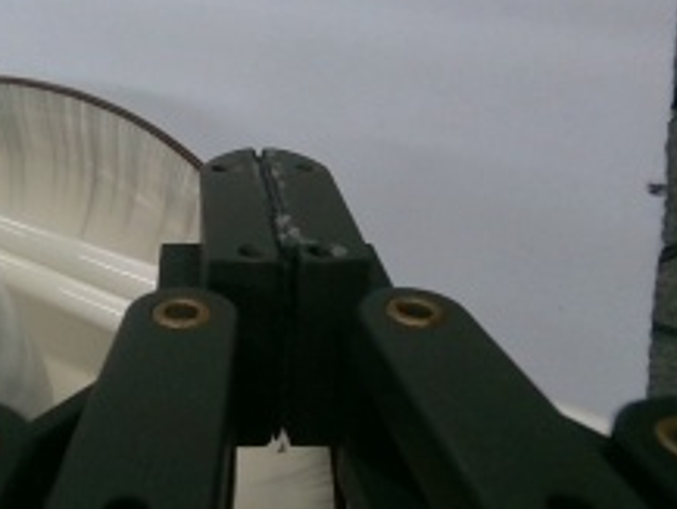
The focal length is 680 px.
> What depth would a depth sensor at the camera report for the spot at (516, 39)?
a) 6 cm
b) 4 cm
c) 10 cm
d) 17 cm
d) 17 cm
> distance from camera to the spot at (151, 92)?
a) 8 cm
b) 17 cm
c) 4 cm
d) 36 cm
b) 17 cm
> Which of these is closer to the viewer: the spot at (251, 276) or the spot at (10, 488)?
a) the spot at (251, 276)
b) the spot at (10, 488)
b) the spot at (10, 488)
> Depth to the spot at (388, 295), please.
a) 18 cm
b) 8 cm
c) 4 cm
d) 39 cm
b) 8 cm
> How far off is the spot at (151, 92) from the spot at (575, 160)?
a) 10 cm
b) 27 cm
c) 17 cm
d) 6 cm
a) 10 cm
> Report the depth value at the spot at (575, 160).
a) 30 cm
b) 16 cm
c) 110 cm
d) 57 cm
b) 16 cm
